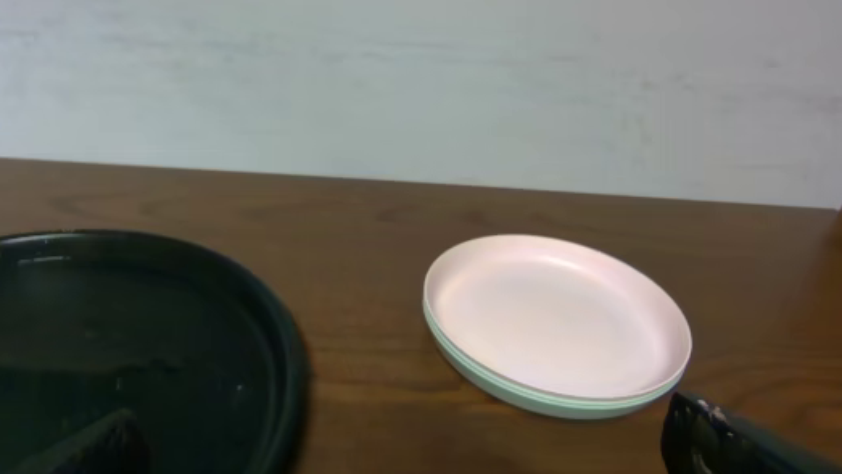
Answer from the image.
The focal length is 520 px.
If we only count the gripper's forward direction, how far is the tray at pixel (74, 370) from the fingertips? 18.9 cm
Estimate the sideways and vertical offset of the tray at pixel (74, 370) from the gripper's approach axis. left by 19.6 cm, down by 12.8 cm
